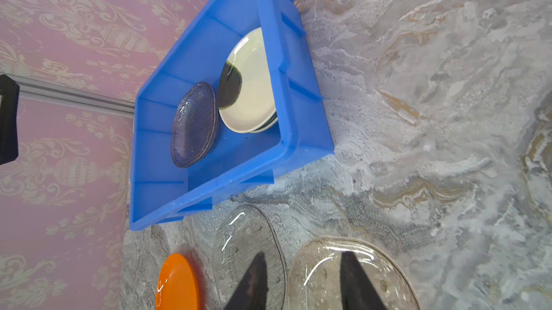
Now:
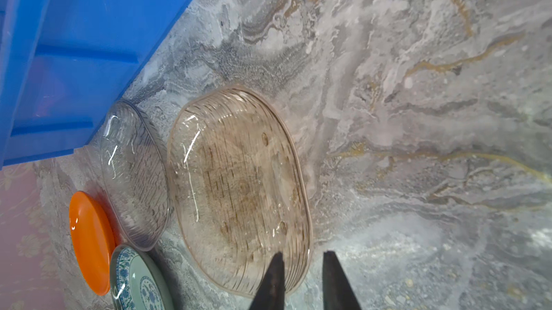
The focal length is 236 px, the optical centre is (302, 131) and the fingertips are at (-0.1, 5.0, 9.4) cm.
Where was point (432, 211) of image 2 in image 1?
out of view
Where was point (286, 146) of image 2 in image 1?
[410, 300]
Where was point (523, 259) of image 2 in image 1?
out of view
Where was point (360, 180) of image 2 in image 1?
out of view
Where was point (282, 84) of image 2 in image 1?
[405, 249]
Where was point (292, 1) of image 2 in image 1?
[422, 193]
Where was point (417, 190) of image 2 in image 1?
out of view
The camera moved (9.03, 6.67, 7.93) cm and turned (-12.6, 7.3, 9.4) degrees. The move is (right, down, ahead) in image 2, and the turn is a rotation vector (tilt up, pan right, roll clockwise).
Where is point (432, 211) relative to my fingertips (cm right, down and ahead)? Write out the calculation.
Same point in image 1: out of view, so can't triangulate
Depth by eye ≈ 12.2 cm
Right of the camera ≈ 6.7 cm
Down from the camera ≈ 3.9 cm
Offset = (right, down, depth) − fingertips = (6.7, 3.9, 12.2) − (-0.1, 5.0, 9.4) = (6.8, -1.1, 2.8) cm
Between the fingers? no
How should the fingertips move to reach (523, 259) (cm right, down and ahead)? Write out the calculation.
Same point in image 1: out of view, so can't triangulate
Depth by eye ≈ 10.5 cm
Right of the camera ≈ 9.9 cm
Down from the camera ≈ 5.4 cm
Offset = (right, down, depth) − fingertips = (9.9, 5.4, 10.5) − (-0.1, 5.0, 9.4) = (10.0, 0.4, 1.1) cm
Between the fingers? no
